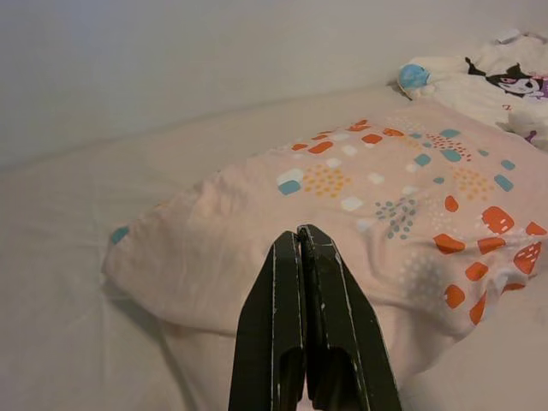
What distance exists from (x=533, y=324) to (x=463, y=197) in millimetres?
205

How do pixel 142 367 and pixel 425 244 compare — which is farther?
pixel 142 367

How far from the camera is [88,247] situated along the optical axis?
63.8 centimetres

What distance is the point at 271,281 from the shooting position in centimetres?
8.1

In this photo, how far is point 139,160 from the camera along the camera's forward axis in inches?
31.77

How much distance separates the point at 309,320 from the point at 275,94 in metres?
0.881

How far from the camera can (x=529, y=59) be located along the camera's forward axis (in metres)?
0.984

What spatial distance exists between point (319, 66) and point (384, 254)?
663 mm

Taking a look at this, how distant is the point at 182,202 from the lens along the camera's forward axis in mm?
444

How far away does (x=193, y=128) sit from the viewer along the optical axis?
86.6 centimetres

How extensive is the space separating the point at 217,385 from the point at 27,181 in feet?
2.365

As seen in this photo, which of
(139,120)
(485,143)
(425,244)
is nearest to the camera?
(425,244)

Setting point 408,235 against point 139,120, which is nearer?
point 408,235

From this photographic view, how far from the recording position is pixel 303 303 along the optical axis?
0.246 feet

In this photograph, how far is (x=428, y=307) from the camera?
0.354 meters

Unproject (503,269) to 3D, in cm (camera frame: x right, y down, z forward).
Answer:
(24.4, 6.9, 38.1)

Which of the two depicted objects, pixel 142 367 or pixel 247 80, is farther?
pixel 247 80

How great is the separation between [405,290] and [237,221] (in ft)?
0.631

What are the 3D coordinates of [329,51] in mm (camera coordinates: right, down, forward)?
(126, -382, 871)

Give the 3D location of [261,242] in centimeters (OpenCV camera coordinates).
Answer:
(-1.8, 4.0, 37.3)

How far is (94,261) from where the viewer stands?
1.993 feet

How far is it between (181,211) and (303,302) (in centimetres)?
37.9

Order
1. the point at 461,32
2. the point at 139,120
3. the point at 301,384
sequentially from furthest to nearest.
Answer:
the point at 461,32
the point at 139,120
the point at 301,384
